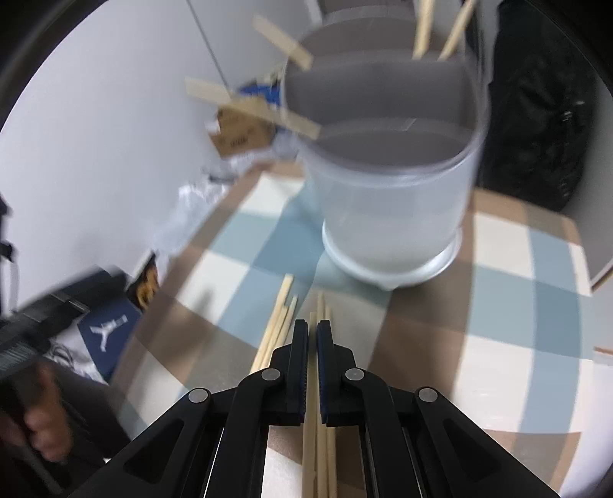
**If I'm looking through this camera, how far away is the single wooden chopstick at (x=311, y=429)?**
Approximately 4.8 inches.

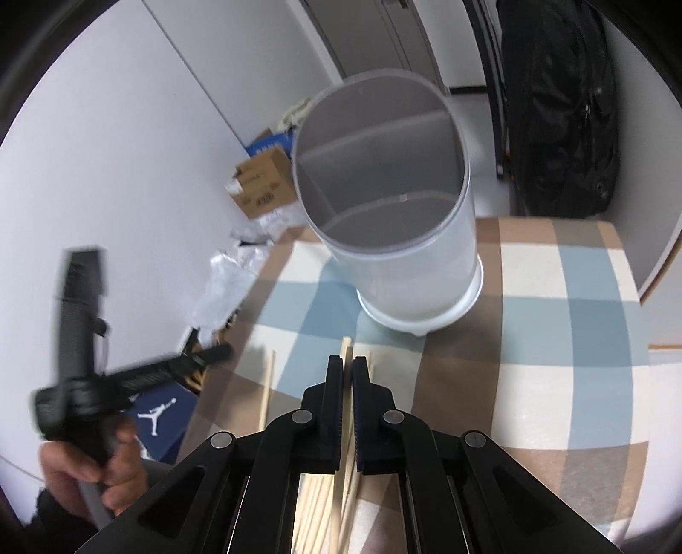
**If I'm looking through this camera, how far away is the white utensil holder at (x=405, y=256)?**
Approximately 5.4 inches.

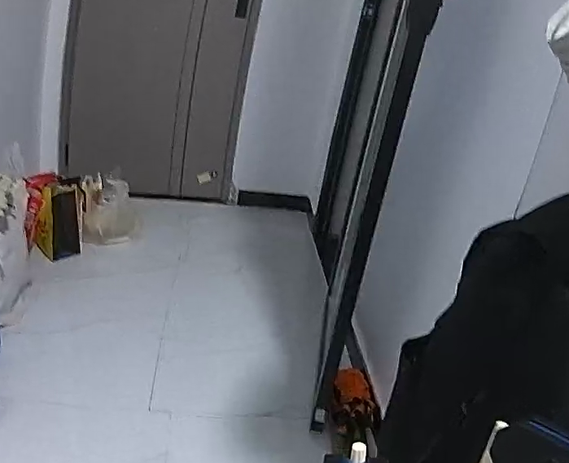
**If I'm looking through this camera, how far away is the black backpack at (x=549, y=365)?**
Approximately 13.8 inches.

